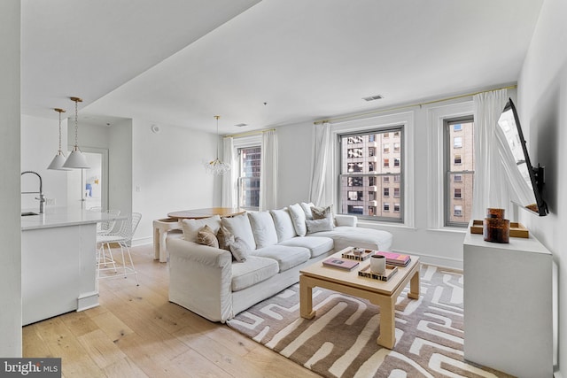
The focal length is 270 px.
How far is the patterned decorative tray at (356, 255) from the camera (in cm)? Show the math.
Edges: (342, 253), (370, 255)
Physical span ≈ 31.3 cm
Apparent span = sqrt((370 - 342)^2 + (255 - 253)^2) = 28 px
Distance = focal length * physical span / apparent span = 270 * 31.3 / 28 = 301.8 cm
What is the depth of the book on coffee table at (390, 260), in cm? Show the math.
Edges: (374, 254), (410, 260)
Physical span ≈ 37.6 cm
Apparent span = sqrt((410 - 374)^2 + (260 - 254)^2) = 36 px
Distance = focal length * physical span / apparent span = 270 * 37.6 / 36 = 282.0 cm
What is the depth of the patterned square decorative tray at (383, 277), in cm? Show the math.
Edges: (358, 272), (396, 272)
Physical span ≈ 34.4 cm
Apparent span = 396 - 358 = 38 px
Distance = focal length * physical span / apparent span = 270 * 34.4 / 38 = 244.4 cm
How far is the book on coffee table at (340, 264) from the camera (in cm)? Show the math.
Edges: (323, 261), (356, 266)
Physical span ≈ 34.0 cm
Apparent span = sqrt((356 - 323)^2 + (266 - 261)^2) = 33 px
Distance = focal length * physical span / apparent span = 270 * 34.0 / 33 = 278.2 cm
